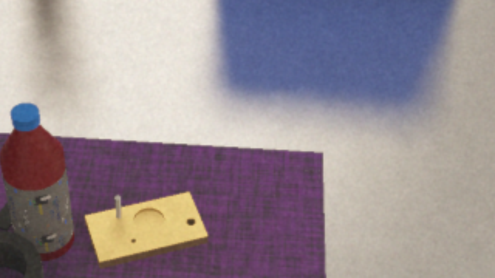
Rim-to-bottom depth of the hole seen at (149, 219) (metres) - 0.005 m
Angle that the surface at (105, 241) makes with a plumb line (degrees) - 90 deg
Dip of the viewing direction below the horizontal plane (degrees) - 45 deg
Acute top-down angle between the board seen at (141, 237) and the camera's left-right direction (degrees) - 20 deg
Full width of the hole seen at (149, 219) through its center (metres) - 0.037 m
